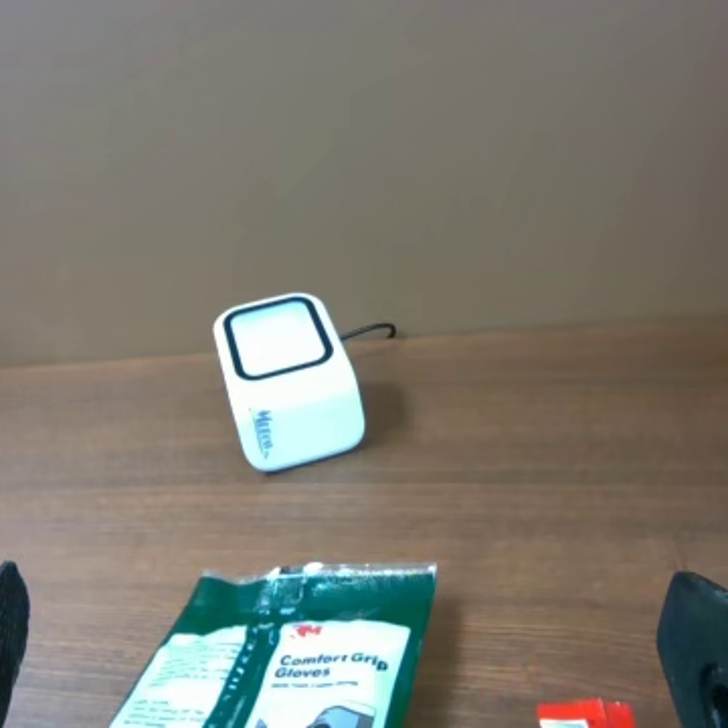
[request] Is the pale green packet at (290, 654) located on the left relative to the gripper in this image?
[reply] yep
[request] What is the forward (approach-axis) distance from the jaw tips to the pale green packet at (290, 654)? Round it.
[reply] 14 cm
